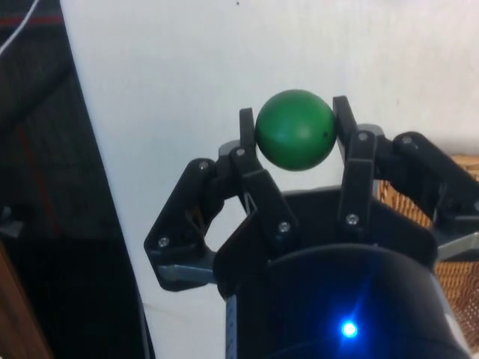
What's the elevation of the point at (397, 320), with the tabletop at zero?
37 centimetres
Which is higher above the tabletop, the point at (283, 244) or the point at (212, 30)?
the point at (283, 244)
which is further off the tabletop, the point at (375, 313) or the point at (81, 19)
the point at (375, 313)
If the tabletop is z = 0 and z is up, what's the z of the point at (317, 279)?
36 centimetres
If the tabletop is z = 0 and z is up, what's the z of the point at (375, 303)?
37 centimetres
